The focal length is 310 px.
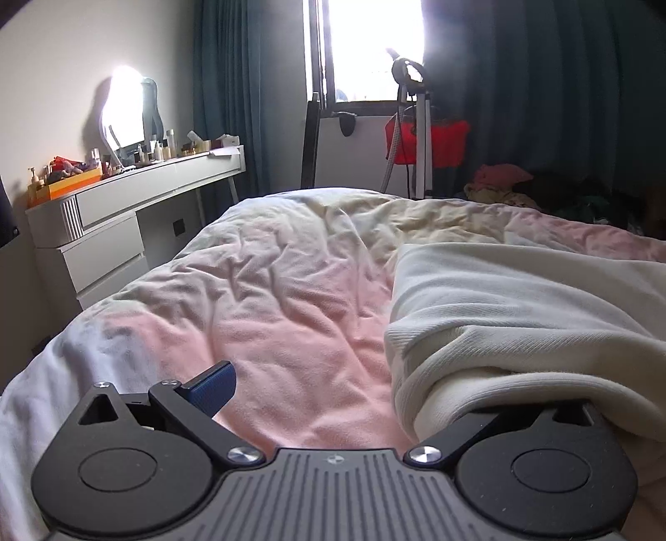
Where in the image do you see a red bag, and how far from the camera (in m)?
(448,144), 1.074 m

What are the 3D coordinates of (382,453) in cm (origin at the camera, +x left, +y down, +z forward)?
(-1.0, 3.6, 6.2)

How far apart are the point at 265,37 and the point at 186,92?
0.583m

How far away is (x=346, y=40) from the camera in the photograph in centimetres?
133.2

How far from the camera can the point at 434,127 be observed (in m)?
1.068

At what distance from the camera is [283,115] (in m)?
1.573

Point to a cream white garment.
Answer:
(520, 316)

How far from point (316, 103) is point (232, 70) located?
102.4 cm

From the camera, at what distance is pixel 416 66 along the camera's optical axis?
915mm

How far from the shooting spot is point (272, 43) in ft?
4.440

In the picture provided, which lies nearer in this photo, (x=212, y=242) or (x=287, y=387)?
(x=287, y=387)

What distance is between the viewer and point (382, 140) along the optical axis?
148.8cm

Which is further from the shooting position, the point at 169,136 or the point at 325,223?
the point at 169,136

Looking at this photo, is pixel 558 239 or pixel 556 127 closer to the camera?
pixel 558 239

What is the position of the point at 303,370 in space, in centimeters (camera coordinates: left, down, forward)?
(2.5, 6.0, 23.1)

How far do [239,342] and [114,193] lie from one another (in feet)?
3.306

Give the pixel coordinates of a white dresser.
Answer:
(124, 216)

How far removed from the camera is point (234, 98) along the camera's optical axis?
4.879 feet

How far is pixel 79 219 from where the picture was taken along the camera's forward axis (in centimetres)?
73.3

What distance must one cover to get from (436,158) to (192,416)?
127.5cm
